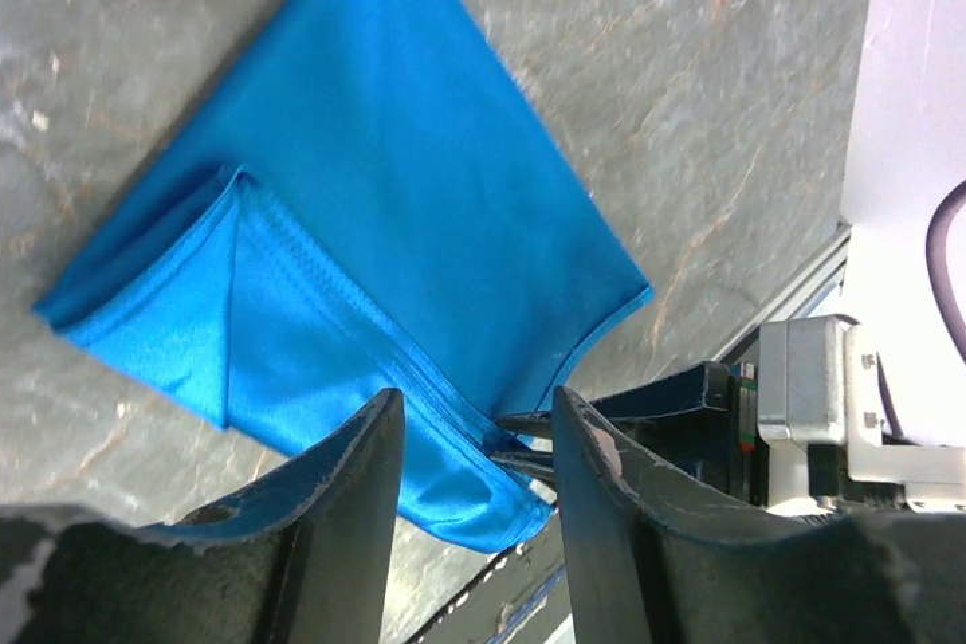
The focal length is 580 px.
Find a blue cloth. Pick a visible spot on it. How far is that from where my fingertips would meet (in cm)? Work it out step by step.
Where the fingertips would meet: pixel (475, 396), depth ≈ 14.9 cm
Blue cloth: pixel (357, 244), depth ≈ 22.5 cm
Ahead = object depth − fingertip depth = 22.5 − 14.9 = 7.6 cm
Right of the fingertips ≈ -4.7 cm
Down from the fingertips ≈ -4.9 cm
Distance = √(ahead² + right² + down²) = √(7.6² + (-4.7)² + (-4.9)²) = 10.2 cm
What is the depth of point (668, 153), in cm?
36.0
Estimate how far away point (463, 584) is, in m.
0.348
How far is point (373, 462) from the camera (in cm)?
10.3
